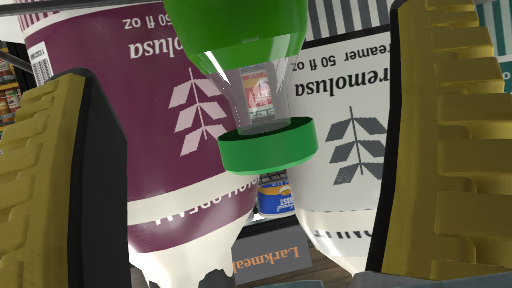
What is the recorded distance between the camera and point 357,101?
26.2 centimetres

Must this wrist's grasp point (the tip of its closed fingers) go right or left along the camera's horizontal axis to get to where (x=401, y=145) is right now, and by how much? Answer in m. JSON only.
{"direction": "right", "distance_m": 0.028}

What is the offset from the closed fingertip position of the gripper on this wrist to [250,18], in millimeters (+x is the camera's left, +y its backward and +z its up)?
(-1, -18, 23)

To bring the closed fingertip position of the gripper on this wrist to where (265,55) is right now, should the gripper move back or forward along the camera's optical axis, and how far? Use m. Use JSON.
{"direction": "forward", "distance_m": 0.026}

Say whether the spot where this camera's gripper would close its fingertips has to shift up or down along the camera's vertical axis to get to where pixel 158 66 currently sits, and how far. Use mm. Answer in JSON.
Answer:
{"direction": "up", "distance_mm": 21}

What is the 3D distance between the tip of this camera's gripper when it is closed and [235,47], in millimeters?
26

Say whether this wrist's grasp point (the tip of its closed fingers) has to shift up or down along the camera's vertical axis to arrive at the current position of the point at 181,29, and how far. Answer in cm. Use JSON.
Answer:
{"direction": "up", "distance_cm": 2.2}

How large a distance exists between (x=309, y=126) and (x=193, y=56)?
4.9 cm

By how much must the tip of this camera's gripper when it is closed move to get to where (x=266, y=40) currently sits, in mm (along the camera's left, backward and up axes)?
(-6, -22, 17)

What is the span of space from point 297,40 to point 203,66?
3.4 cm

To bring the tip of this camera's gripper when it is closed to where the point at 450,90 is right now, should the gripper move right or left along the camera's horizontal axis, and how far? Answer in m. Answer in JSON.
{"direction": "right", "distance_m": 0.039}

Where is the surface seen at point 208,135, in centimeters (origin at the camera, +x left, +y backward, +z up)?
(2.6, -26.3, 0.5)

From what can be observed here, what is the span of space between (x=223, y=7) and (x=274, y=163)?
5.5cm

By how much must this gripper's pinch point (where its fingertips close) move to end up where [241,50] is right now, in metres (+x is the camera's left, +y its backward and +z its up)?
(0.002, -0.023, 0.013)

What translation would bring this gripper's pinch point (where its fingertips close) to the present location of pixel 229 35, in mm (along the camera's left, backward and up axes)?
(6, -20, 18)

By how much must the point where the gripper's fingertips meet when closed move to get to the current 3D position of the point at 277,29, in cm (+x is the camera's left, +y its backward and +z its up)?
(-1.0, -2.2, 2.0)

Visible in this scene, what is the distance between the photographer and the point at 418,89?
0.306 feet

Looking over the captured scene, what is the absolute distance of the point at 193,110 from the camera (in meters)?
0.257

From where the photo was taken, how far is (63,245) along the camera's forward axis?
0.085 meters

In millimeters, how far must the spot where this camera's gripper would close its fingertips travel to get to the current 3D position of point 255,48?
27
